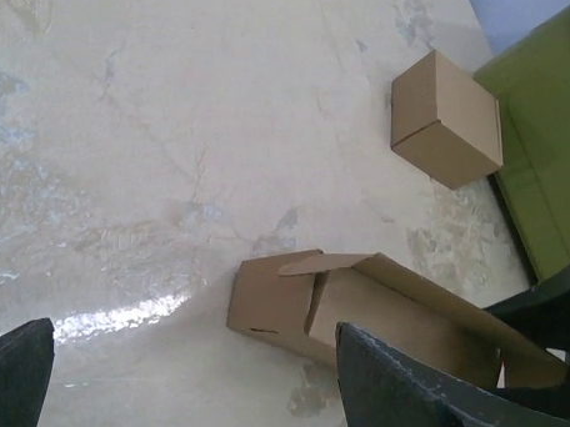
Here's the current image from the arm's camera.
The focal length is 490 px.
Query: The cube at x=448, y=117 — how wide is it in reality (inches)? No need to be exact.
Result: 6 in.
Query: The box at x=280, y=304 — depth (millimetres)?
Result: 298 mm.
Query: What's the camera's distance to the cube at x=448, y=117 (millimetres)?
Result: 498 mm.
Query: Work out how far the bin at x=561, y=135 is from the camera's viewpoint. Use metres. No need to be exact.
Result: 0.53 m.
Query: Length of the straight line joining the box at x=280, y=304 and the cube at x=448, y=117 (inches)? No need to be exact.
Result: 13 in.
